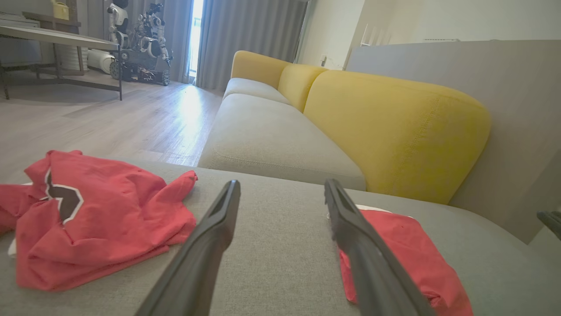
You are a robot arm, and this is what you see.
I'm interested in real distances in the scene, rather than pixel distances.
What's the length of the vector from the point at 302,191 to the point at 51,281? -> Approximately 0.373 metres.
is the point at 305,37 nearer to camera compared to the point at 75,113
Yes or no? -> No.
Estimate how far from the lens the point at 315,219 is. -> Approximately 0.365 metres.
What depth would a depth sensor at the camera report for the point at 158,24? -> Approximately 2.713 metres.
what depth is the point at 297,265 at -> Approximately 0.270 metres.
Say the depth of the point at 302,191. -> Approximately 0.450 metres.
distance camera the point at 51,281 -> Approximately 0.173 metres.
